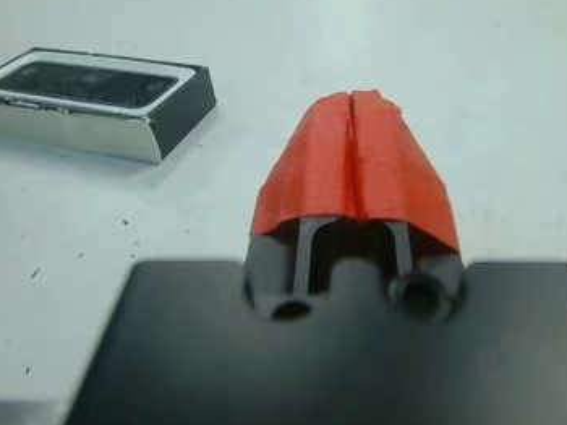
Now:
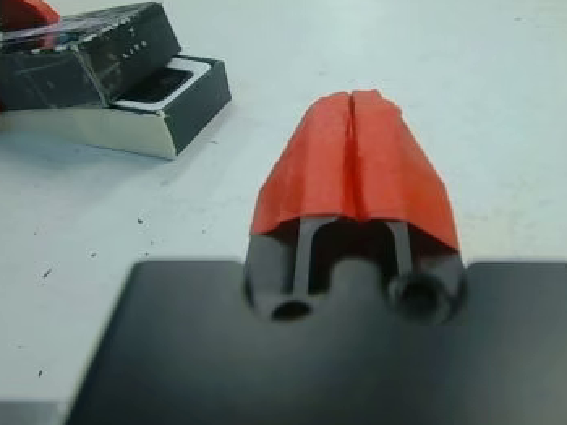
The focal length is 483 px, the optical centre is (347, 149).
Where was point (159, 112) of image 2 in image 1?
[144, 117]
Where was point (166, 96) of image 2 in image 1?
[150, 101]
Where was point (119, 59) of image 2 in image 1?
moved
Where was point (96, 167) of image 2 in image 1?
[82, 172]
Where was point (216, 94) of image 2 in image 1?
[201, 100]
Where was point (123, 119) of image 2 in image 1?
[108, 124]
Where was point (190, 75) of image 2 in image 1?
[174, 81]
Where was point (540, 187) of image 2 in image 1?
[524, 186]
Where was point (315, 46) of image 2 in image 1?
[302, 52]
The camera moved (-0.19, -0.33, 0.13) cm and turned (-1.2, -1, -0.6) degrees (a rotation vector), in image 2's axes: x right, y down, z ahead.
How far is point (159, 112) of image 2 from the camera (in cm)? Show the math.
In image 1: (144, 117)
Lens distortion: small
Corrected for the turn = (144, 117) rotated by (1.2, 1, 0.6) degrees = (154, 105)
Shift in y = 105 - 112 = -7 px, too small to triangulate
Depth ≈ 18.9 cm
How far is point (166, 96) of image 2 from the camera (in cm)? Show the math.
In image 1: (150, 101)
Lens distortion: small
Corrected for the turn = (150, 101) rotated by (1.2, 1, 0.6) degrees = (160, 89)
Shift in y = 89 - 96 = -7 px, too small to triangulate
Depth ≈ 19.6 cm
